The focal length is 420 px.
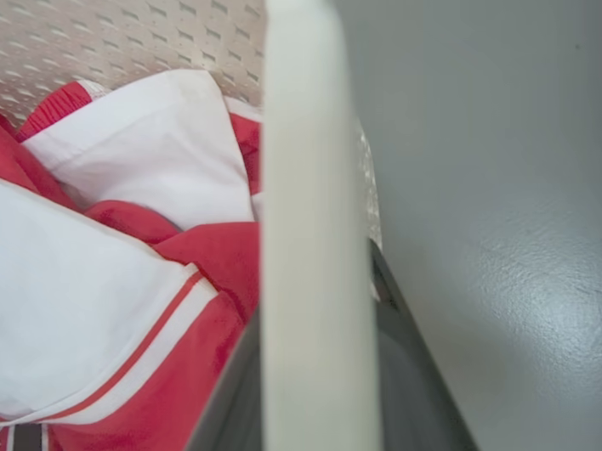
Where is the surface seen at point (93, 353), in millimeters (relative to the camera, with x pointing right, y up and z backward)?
(-81, -50, -166)

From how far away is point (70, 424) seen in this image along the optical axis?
176 mm

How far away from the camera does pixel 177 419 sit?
170 mm

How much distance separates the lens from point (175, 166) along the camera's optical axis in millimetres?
180

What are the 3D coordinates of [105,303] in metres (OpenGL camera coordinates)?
(-0.074, -0.030, -0.161)

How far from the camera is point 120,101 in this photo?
6.65 inches

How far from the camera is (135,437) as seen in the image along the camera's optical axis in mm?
176

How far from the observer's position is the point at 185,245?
0.550 ft

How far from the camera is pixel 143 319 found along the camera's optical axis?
164 mm

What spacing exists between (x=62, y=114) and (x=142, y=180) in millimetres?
46

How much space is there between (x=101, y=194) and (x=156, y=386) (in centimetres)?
8.6

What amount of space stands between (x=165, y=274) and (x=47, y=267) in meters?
0.046

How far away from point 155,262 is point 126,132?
56 mm

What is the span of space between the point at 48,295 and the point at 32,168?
2.07 inches

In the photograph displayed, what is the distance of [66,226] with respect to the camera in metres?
0.158

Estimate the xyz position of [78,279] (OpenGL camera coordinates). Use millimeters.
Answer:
(-83, -20, -160)

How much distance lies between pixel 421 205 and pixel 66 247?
15.2 cm

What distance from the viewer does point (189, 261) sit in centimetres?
16.8
